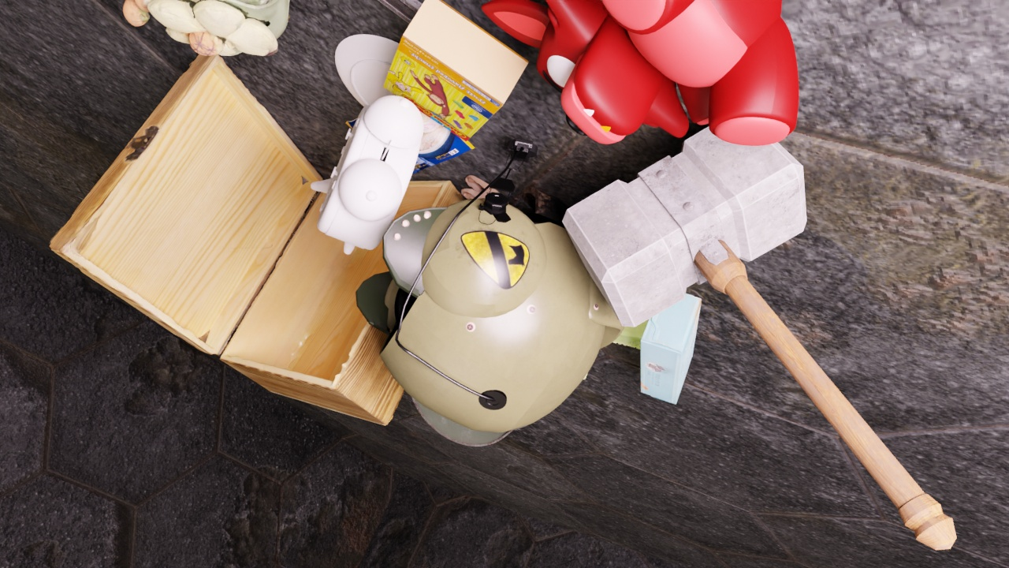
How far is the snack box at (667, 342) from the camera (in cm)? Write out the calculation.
Edge pixels: (687, 294), (654, 398)
Actual size ≈ 13.4 cm
Size in the image = √((687 - 654)² + (398 - 294)²) = 109 px
Focal length ≈ 720 px
Depth = focal length · actual size / size in the image = 720 · 13.4 / 109 = 88.5 cm
